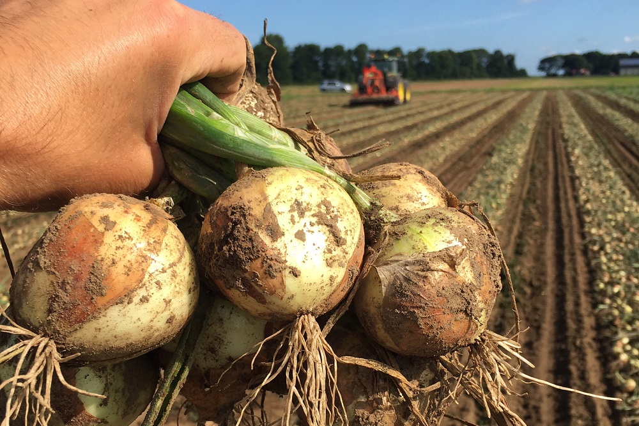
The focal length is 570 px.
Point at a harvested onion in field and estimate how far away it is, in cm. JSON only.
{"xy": [107, 279], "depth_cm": 25.2}
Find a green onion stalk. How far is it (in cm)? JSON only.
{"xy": [248, 142], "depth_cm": 29.0}
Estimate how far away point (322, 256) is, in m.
0.264
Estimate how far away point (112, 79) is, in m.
0.260
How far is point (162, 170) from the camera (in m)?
0.296
